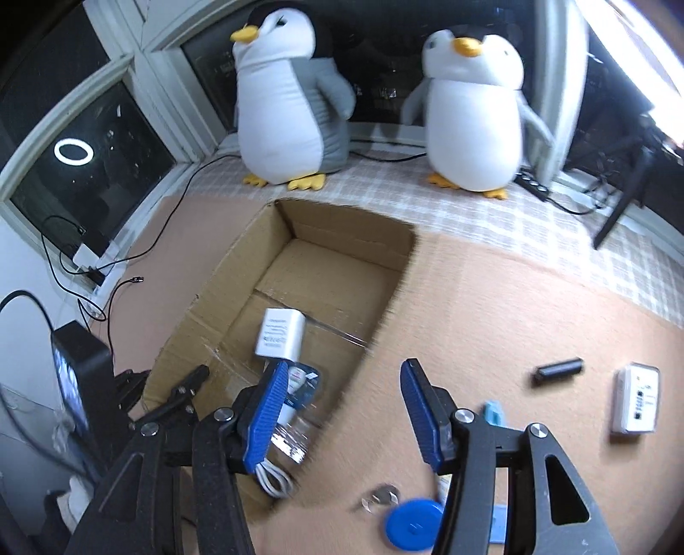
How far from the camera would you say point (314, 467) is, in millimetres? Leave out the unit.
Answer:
189
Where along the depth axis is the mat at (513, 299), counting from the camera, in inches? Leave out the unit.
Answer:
8.6
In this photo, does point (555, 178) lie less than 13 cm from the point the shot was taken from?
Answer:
No
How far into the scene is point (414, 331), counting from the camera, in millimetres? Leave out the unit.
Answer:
229
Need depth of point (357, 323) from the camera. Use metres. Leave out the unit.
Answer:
0.237
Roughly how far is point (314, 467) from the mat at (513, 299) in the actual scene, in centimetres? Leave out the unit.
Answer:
23.8
